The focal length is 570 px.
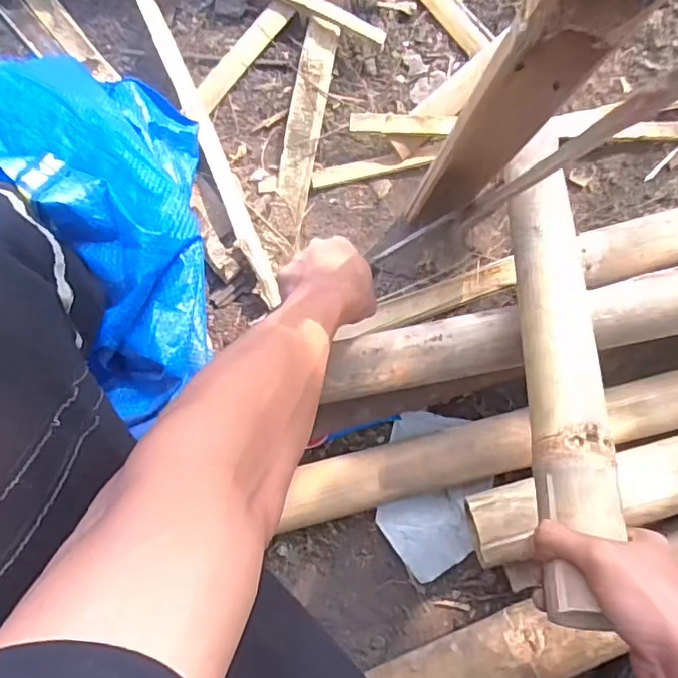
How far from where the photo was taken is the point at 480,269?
2.220ft

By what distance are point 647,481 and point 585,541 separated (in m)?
0.284

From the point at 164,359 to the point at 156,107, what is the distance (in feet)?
1.088

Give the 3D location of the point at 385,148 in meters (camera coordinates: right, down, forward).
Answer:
(0.057, -0.233, 0.698)

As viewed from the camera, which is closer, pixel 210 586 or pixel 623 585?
pixel 210 586

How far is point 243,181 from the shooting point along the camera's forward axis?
0.681 m

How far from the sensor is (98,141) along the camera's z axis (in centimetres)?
48.3

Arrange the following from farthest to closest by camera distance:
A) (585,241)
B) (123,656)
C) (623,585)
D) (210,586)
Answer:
(585,241), (623,585), (210,586), (123,656)

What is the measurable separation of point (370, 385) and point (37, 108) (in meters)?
0.386

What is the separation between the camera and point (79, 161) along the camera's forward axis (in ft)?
1.582

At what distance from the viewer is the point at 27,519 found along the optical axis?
207 millimetres

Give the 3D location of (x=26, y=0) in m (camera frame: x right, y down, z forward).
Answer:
(-0.379, -0.411, 0.690)

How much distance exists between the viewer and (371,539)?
671mm

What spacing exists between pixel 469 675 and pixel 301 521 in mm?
226

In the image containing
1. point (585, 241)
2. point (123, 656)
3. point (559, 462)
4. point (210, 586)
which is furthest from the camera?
point (585, 241)

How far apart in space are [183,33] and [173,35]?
1.3 centimetres

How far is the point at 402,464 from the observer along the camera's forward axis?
610 millimetres

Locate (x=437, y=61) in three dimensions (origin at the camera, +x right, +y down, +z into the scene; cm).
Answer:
(12.2, -34.2, 70.1)

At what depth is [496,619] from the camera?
1.966 ft

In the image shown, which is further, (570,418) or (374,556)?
(374,556)

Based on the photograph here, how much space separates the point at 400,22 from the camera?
0.706m

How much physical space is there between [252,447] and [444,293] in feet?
1.505

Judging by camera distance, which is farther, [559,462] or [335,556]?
[335,556]
